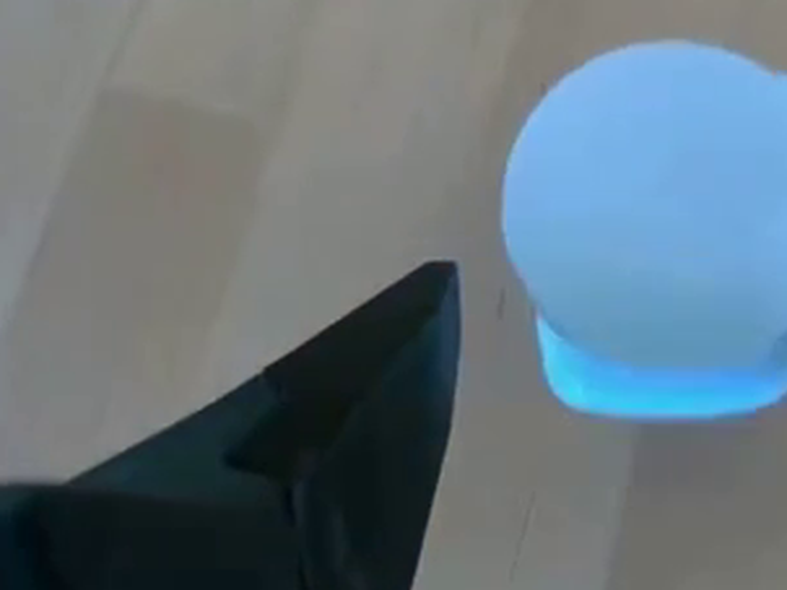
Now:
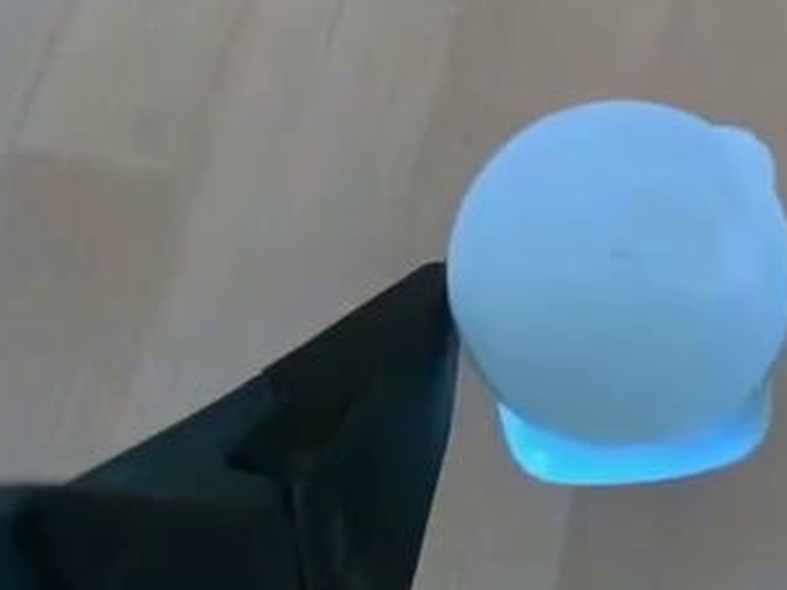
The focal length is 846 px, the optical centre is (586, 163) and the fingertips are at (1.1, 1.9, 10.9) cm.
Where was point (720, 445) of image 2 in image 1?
[753, 386]
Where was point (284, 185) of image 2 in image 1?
[361, 135]
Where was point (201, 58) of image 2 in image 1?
[286, 6]
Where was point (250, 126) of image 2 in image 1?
[332, 74]
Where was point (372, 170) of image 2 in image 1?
[446, 121]
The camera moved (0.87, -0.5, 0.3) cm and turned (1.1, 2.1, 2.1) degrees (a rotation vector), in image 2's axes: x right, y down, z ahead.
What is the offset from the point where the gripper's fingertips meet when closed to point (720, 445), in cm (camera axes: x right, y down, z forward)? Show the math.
Same point in image 1: (753, 386)
Lens distortion: small
Corrected for the turn = (753, 386) rotated by (-1.1, -2.1, -2.1) degrees = (730, 396)
Disparity in y = 396 - 445 = -49 px
Pixels from centre = 396 - 163 = 233 px
Depth = (focal length × move down - pixels from centre × move ahead) / disparity = (846 × (-0.5) - 233 × 0.3) / (-49) = (-423 - 69.9) / (-49) = -492.9 / (-49) = 10.1 cm
Right of the camera = (x - centre x) × depth / focal length = (720 - 586) × 10.1 / 846 = 1.6 cm
Down from the camera = (y - centre y) × depth / focal length = (445 - 163) × 10.1 / 846 = 3.4 cm
Offset = (right, down, depth) - fingertips = (1.6, 3.4, 10.1) - (1.1, 1.9, 10.9) = (0.5, 1.5, -0.8) cm
Between the fingers? maybe
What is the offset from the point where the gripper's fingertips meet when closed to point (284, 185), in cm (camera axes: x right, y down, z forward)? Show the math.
Same point in image 1: (361, 135)
Lens distortion: small
Corrected for the turn = (361, 135) rotated by (-1.1, -2.1, -2.1) degrees = (327, 160)
Disparity in x = 327 - 284 = 43 px
Pixels from centre = 327 - 586 = -259 px
Depth = (focal length × move right - pixels from centre × move ahead) / disparity = (846 × 0.87 - (-259) × 0.3) / 43 = (736.02 - (-77.7)) / 43 = 813.72 / 43 = 18.9 cm
Right of the camera = (x - centre x) × depth / focal length = (284 - 586) × 18.9 / 846 = -6.7 cm
Down from the camera = (y - centre y) × depth / focal length = (185 - 163) × 18.9 / 846 = 0.5 cm
Offset = (right, down, depth) - fingertips = (-6.7, 0.5, 18.9) - (1.1, 1.9, 10.9) = (-7.8, -1.4, 8.0) cm
Between the fingers? no
